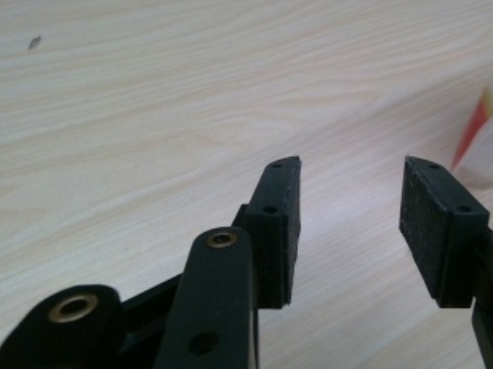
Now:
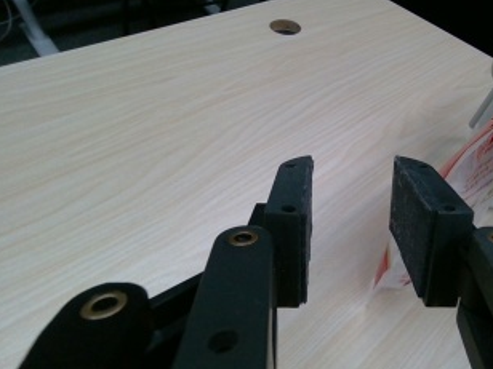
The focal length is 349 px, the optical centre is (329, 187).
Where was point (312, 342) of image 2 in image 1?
hidden
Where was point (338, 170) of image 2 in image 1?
[469, 49]
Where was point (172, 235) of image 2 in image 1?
[258, 78]
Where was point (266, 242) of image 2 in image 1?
on the gripper
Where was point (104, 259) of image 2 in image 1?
[177, 87]
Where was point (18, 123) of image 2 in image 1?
out of view
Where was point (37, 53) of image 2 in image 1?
out of view
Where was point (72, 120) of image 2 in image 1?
out of view
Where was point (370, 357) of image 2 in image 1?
out of view
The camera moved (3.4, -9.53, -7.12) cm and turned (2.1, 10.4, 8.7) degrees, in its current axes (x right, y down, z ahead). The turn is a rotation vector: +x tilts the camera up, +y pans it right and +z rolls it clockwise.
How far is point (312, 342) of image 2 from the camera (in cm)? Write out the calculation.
In image 1: hidden, so can't triangulate
Depth by eye ≈ 25.8 cm
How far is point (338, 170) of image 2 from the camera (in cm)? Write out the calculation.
In image 1: (469, 49)
Lens distortion: small
Without the rotation = (469, 49) rotated by (-2.1, -10.4, -8.7) degrees = (379, 56)
Parallax in y = 56 − 170 = -114 px
Pixels from centre = 56 − 187 = -131 px
Depth = (focal length × move down − pixels from centre × move ahead) / parallax = (349 × (-9.53) − (-131) × (-7.12)) / (-114) = (-3325.97 − 932.72) / (-114) = -4258.69 / (-114) = 37.4 cm
